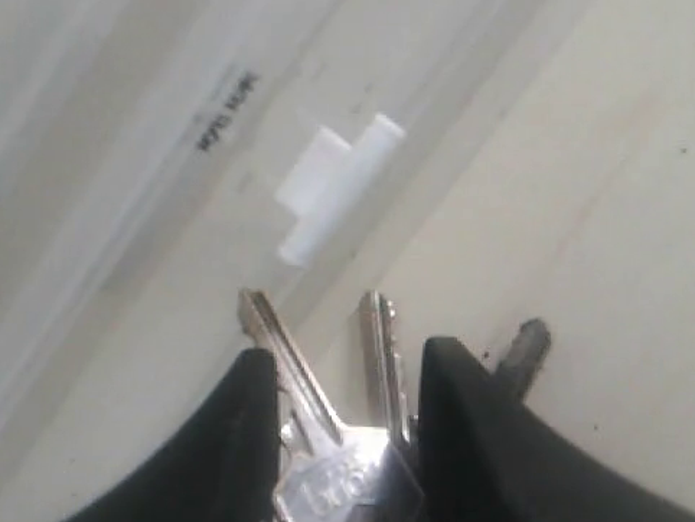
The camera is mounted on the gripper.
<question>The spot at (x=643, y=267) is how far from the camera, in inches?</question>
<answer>About 5.0 in.</answer>
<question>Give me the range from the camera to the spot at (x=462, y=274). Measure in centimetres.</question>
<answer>Approximately 14.3 cm.</answer>
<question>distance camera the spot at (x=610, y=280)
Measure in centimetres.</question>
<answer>Estimated at 13.0 cm.</answer>
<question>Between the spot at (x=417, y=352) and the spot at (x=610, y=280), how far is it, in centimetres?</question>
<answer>approx 3.9 cm</answer>
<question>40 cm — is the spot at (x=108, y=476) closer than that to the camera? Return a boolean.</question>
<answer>true</answer>
